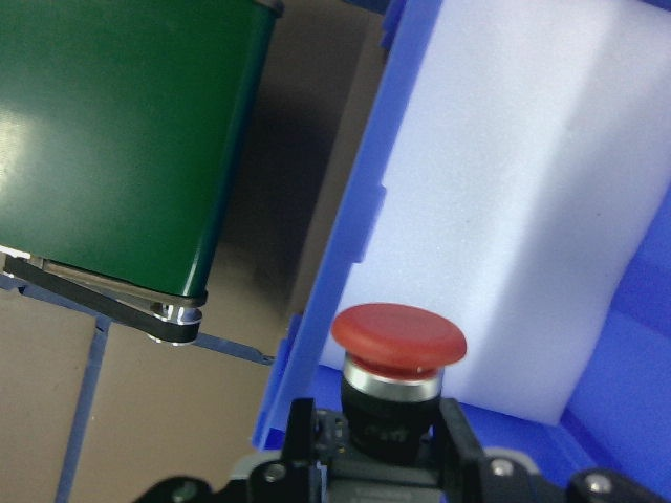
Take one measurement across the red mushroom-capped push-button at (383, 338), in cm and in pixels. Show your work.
Physical span ≈ 4.2 cm
Edge pixels: (332, 329), (465, 353)
Apparent span = √((465 - 332)² + (353 - 329)²) = 135 px
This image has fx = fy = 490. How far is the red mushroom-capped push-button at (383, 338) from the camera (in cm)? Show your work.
Depth = focal length · physical span / apparent span = 490 · 4.2 / 135 = 15.2 cm
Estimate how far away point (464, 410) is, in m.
0.315
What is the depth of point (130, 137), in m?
0.237
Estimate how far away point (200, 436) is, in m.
0.350
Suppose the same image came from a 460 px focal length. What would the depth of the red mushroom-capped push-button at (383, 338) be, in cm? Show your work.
Depth = focal length · physical span / apparent span = 460 · 4.2 / 135 = 14.3 cm
